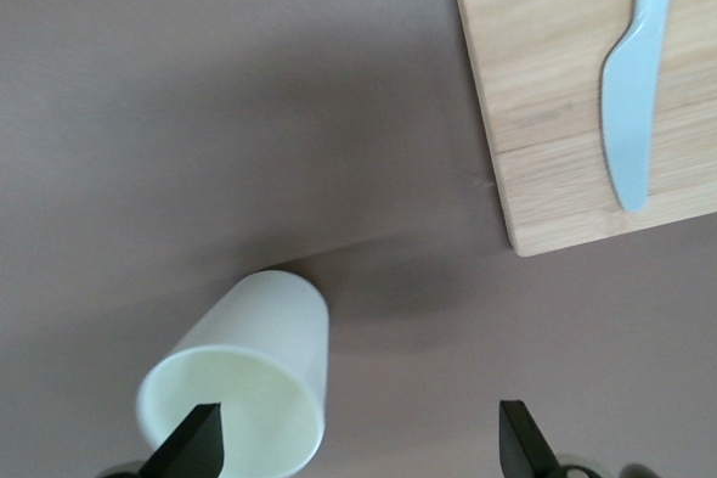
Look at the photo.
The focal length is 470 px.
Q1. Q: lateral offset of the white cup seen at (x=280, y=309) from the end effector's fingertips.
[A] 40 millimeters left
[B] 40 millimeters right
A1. [A] 40 millimeters left

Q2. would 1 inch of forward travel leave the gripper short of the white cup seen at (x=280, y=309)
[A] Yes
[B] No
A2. [A] Yes

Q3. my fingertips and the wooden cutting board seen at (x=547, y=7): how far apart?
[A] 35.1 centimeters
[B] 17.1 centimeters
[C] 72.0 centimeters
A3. [B] 17.1 centimeters

